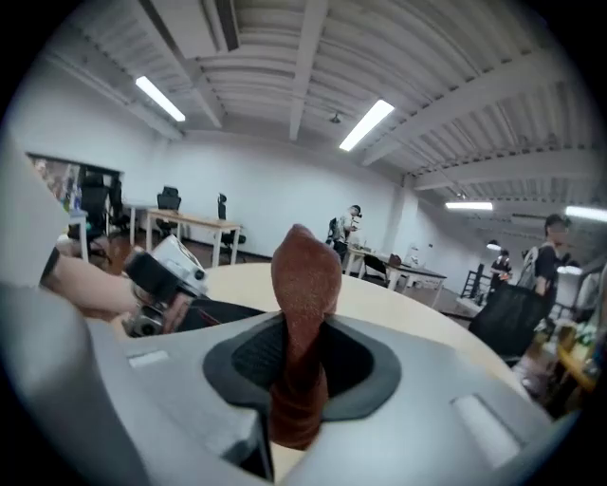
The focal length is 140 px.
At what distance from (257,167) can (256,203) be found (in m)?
0.83

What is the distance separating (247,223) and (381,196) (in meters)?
3.42

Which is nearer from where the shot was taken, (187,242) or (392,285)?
(392,285)

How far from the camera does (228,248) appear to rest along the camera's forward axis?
9.281 ft

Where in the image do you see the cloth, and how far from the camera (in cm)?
(303,286), 9.3 cm

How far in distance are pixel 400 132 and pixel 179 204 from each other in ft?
14.19

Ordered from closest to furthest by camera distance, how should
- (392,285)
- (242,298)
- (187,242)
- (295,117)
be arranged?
(242,298) → (392,285) → (295,117) → (187,242)

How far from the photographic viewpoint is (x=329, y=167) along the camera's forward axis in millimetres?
3124

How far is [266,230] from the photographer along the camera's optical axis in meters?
3.18

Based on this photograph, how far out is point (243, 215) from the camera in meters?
3.06

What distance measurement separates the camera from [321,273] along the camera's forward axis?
0.09 meters

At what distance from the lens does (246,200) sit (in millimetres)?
3016

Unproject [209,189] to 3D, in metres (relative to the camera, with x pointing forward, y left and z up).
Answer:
(2.857, 2.188, 1.233)

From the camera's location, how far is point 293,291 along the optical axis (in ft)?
0.31

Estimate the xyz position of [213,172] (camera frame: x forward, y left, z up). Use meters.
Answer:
(2.808, 2.079, 1.628)

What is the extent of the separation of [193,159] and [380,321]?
434.8 cm

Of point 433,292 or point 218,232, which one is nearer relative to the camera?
point 218,232

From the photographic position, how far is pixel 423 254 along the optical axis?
3.80 m
